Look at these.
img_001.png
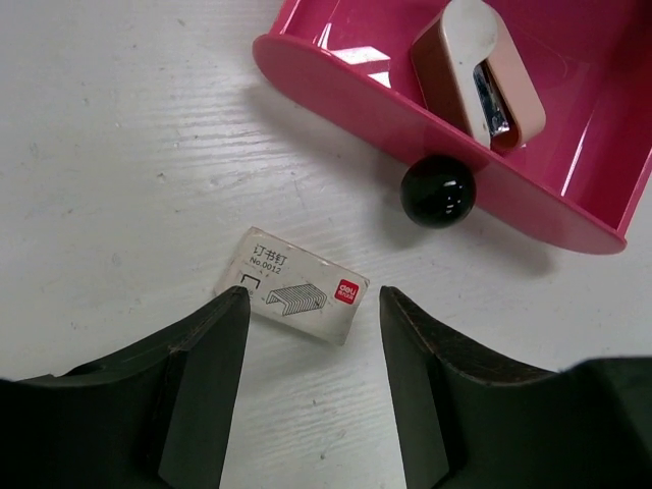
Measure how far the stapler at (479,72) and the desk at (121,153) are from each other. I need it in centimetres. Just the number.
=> 14.6
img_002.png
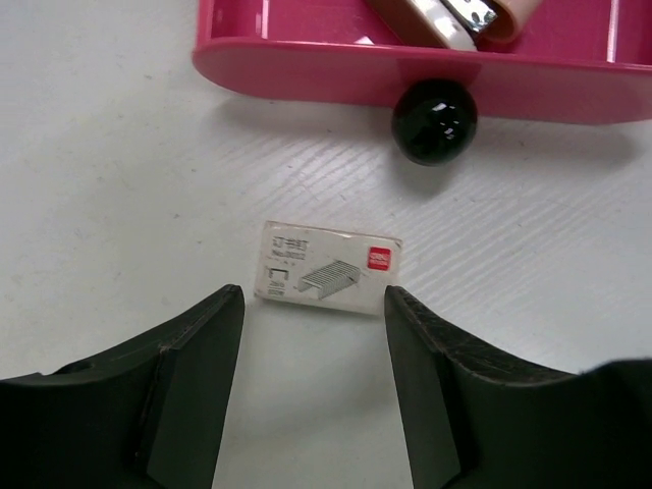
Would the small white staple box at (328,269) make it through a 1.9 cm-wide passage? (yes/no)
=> No.
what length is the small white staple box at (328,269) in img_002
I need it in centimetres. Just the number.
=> 5.7
